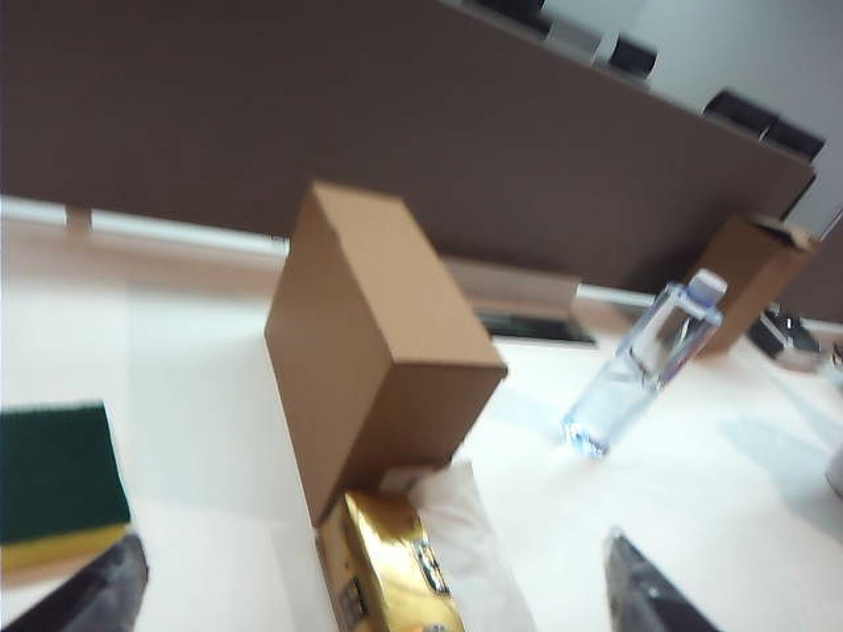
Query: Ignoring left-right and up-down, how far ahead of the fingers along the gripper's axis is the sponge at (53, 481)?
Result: 0.203 m
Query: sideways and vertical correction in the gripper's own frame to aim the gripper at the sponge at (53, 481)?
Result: 0.222 m to the left, 0.184 m down
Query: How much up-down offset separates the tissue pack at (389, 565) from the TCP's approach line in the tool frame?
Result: 0.241 m down
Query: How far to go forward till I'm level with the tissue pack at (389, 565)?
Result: 0.191 m
